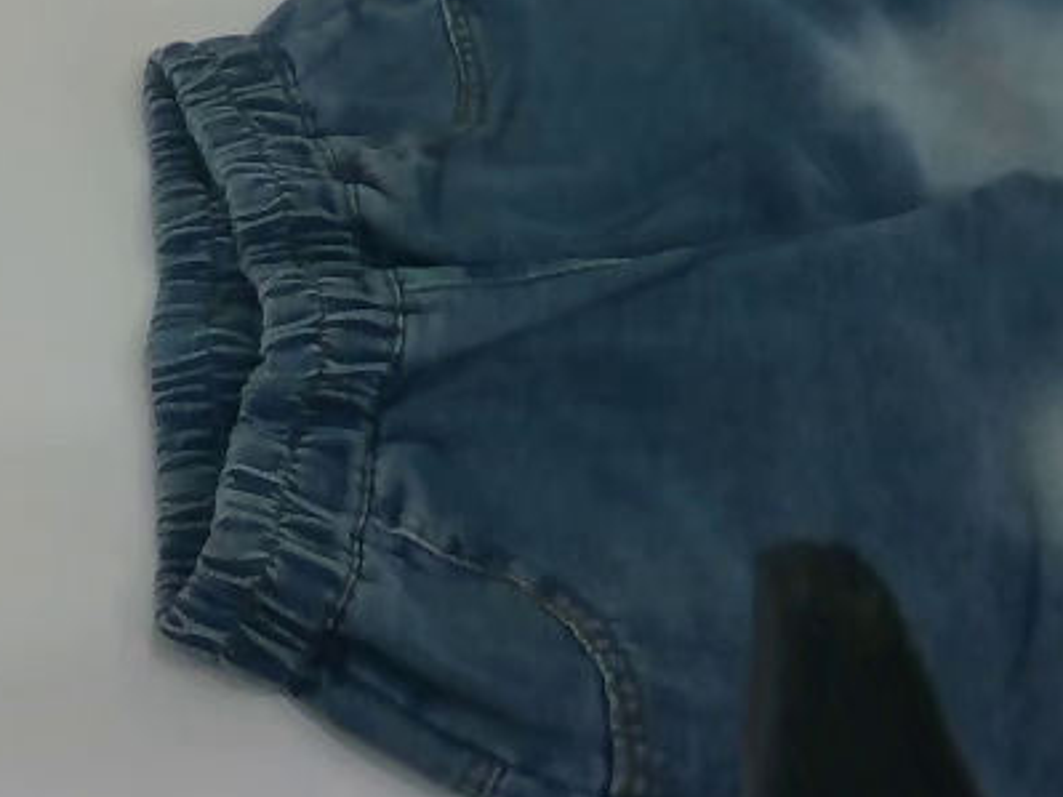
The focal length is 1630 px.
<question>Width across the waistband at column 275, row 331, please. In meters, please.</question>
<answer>About 0.072 m</answer>
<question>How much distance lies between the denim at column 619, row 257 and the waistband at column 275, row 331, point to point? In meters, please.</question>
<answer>About 0.124 m</answer>
